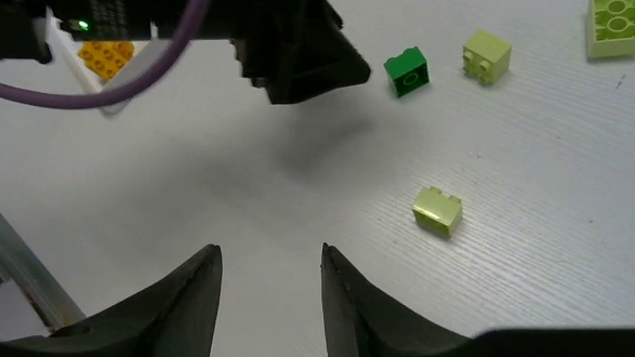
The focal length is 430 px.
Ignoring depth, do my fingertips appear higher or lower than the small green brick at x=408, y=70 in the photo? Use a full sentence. The fingertips are lower in the photo.
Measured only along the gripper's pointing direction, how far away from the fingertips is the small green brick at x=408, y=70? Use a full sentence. The along-axis distance from the fingertips to the small green brick at x=408, y=70 works out to 234 millimeters.
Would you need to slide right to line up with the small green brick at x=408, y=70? Yes
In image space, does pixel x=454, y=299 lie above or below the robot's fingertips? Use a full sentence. Pixel x=454, y=299 appears below the robot's fingertips in the image.
